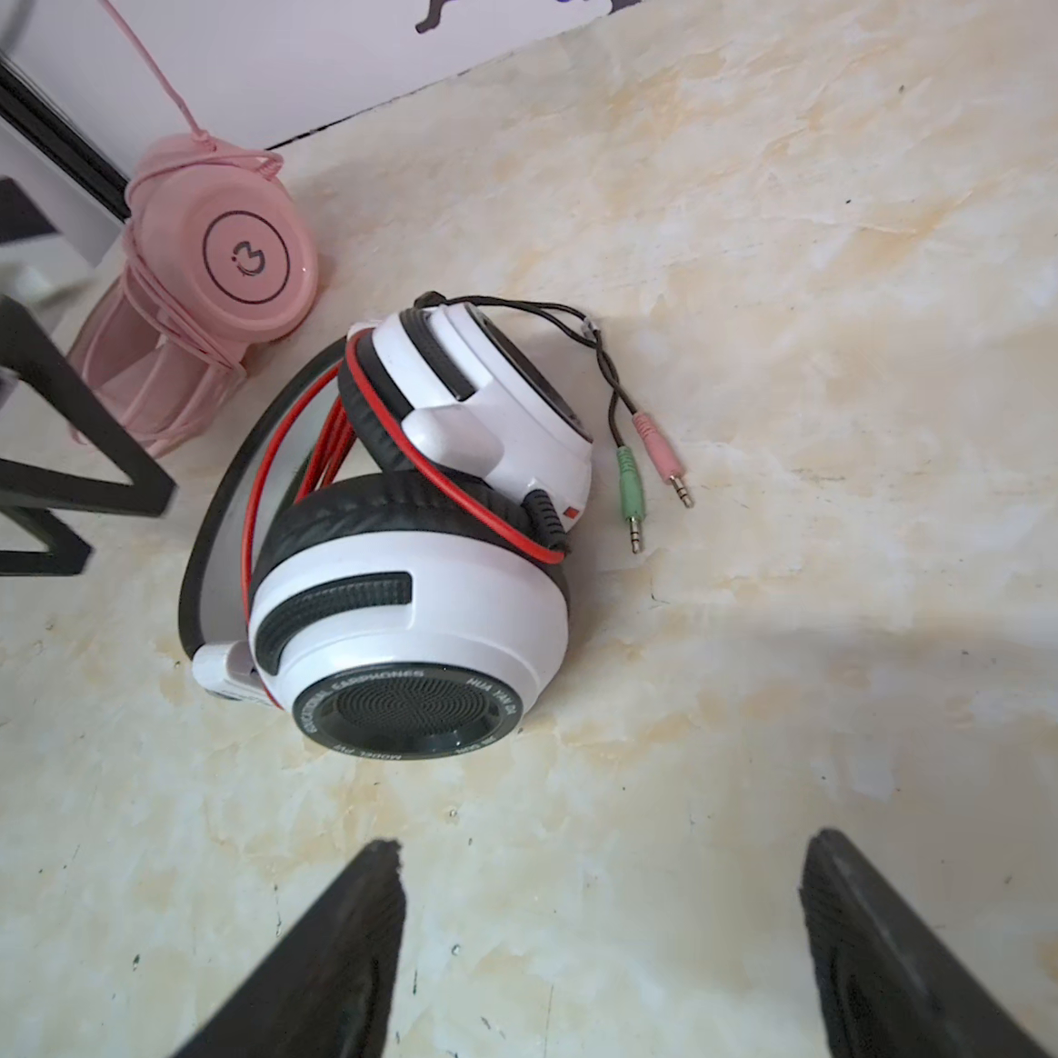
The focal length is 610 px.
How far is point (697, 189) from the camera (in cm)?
32.6
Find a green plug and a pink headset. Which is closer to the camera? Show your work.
Green plug: pixel (628, 464), depth ≈ 25.8 cm
Pink headset: pixel (216, 285), depth ≈ 37.7 cm
Compare the depths: 25.8 < 37.7
Closer to the camera: green plug
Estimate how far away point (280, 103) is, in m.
0.61
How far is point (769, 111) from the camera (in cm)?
33.1
